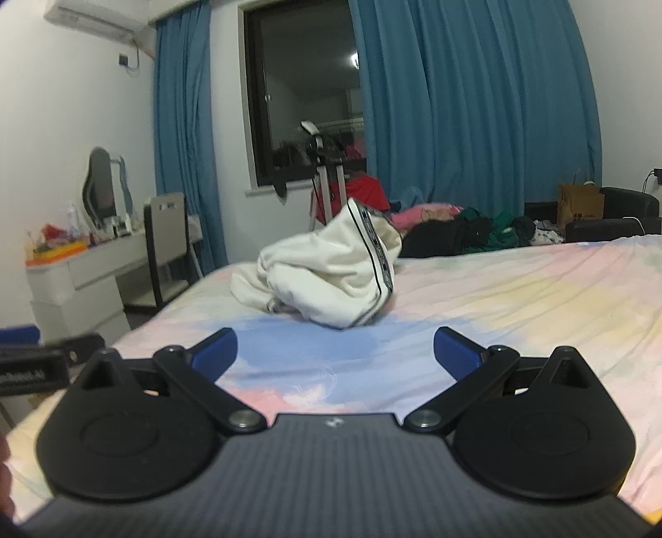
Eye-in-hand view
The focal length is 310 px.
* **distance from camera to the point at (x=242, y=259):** 225.8 centimeters
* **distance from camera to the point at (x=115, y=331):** 122.0 centimeters
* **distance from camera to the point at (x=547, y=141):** 156.8 centimeters
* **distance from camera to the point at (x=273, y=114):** 207.8 centimeters
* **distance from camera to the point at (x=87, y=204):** 139.1 centimeters
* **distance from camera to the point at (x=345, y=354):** 46.3 centimeters
